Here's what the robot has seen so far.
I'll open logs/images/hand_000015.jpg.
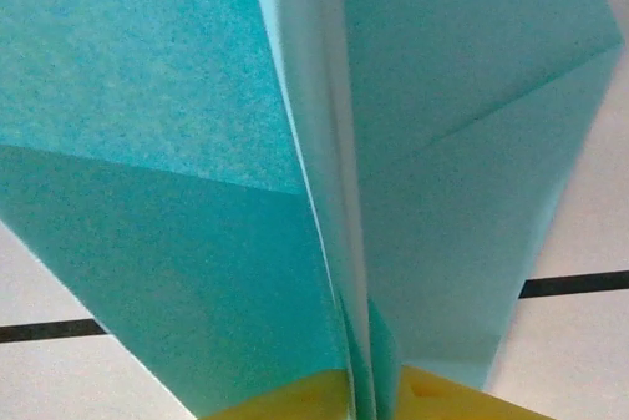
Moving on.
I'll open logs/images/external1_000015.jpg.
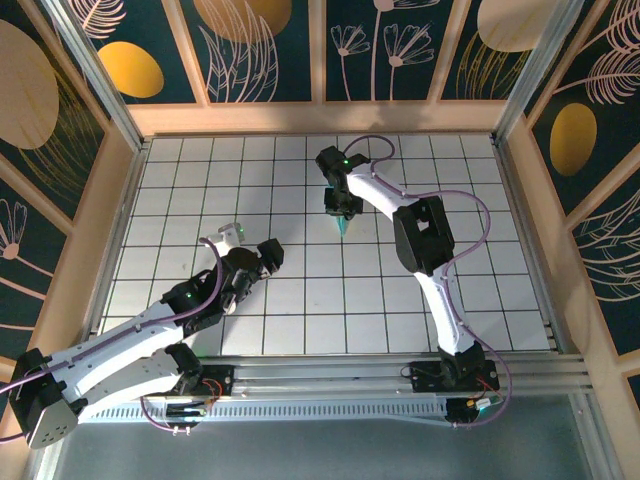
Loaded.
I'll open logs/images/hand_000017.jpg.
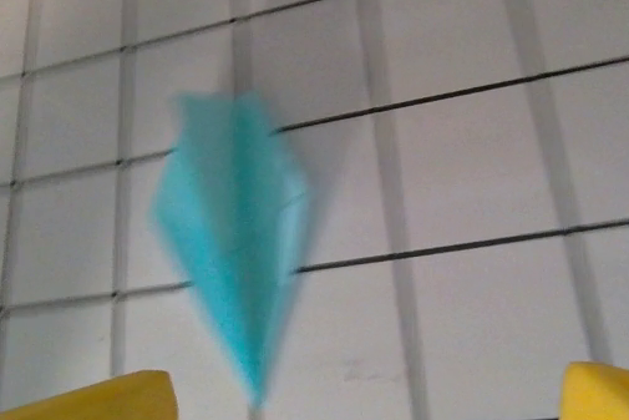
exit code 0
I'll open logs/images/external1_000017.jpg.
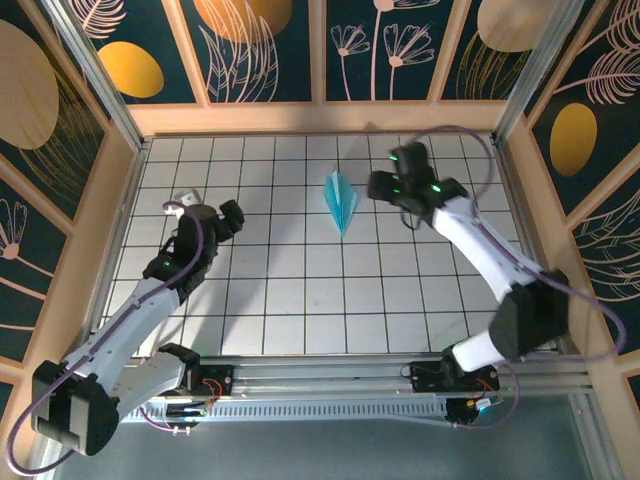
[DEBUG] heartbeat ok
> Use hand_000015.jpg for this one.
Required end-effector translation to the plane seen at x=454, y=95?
1.6 cm to the right / 5.2 cm up / 2.0 cm forward
